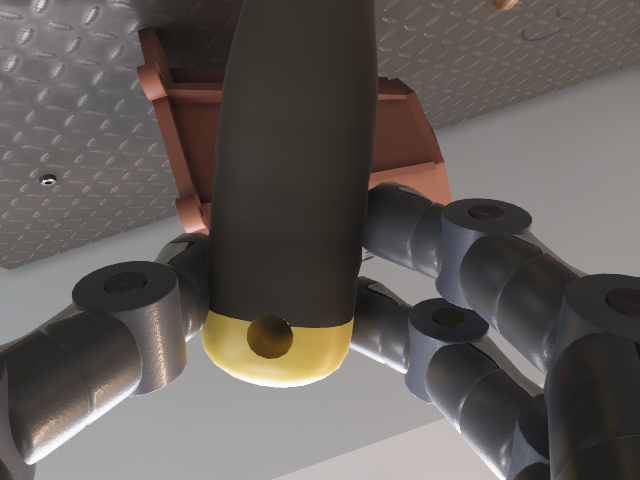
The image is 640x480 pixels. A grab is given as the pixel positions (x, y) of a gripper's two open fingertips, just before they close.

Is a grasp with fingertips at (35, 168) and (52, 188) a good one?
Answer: Yes

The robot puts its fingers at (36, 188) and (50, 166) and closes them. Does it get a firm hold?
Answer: Yes

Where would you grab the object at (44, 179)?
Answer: [[29, 180], [64, 175]]

